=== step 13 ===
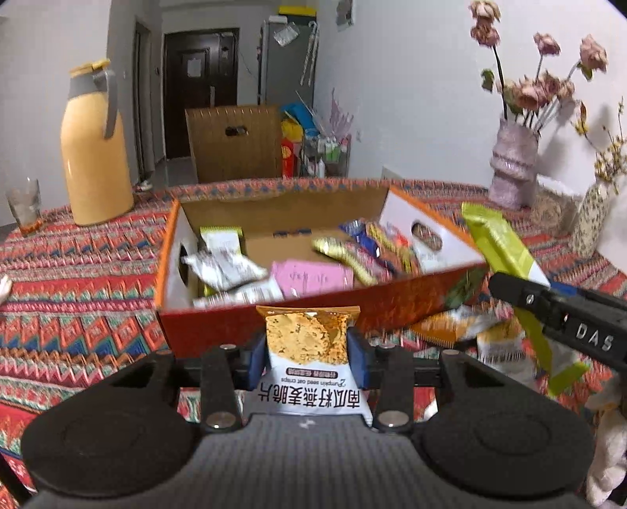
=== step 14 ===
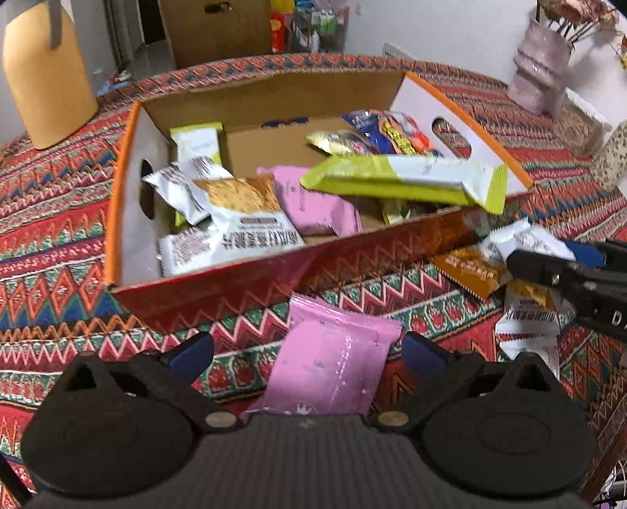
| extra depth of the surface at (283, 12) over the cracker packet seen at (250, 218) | 152.2 centimeters |
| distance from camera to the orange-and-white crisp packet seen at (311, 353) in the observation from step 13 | 13.1 centimeters |
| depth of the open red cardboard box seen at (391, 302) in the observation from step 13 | 24.5 centimeters |
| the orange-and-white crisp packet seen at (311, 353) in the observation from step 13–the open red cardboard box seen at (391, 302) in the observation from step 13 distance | 13.3 centimeters |
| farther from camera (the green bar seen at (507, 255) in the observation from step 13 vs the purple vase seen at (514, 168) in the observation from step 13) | the purple vase |
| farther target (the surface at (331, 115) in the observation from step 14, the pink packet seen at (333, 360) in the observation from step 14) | the surface at (331, 115) in the observation from step 14 |
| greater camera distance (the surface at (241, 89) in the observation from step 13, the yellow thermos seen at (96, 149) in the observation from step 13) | the surface at (241, 89) in the observation from step 13 |
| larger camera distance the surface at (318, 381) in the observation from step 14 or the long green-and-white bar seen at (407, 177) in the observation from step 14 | the long green-and-white bar seen at (407, 177) in the observation from step 14 |
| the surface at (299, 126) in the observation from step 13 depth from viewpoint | 247.8 centimeters |
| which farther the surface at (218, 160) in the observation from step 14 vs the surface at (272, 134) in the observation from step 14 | the surface at (272, 134) in the observation from step 14 |
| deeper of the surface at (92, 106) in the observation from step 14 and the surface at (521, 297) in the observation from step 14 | the surface at (92, 106) in the observation from step 14 |
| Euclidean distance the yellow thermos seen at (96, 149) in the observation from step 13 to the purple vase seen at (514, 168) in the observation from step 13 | 92.9 centimeters |
